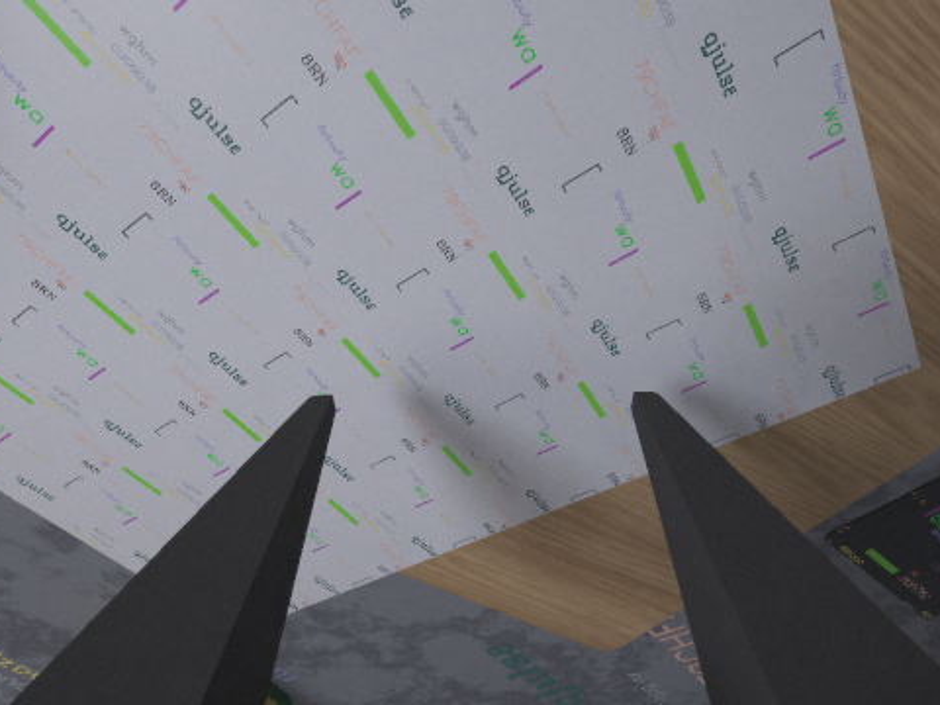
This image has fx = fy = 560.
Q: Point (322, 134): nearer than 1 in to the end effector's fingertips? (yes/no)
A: No
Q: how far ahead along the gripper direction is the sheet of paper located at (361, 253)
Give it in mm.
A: About 27 mm along the axis.
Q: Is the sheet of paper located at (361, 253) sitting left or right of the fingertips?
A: Left for the sheet of paper located at (361, 253).
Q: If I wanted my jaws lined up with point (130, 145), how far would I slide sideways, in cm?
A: 8.6 cm to the left, more or less.
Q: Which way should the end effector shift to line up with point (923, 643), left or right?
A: Right, I think.
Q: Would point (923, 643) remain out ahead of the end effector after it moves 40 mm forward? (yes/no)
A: No
